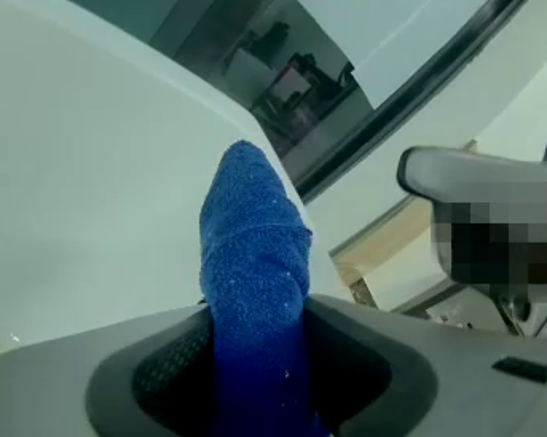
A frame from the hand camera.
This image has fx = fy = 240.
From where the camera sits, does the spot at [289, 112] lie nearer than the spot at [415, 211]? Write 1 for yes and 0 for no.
1
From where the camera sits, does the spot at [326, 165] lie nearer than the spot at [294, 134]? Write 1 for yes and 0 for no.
0
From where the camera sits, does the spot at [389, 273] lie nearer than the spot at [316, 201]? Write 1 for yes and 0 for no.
0
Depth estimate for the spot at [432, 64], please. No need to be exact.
about 791 mm
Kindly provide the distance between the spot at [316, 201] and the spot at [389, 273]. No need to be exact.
about 691 mm
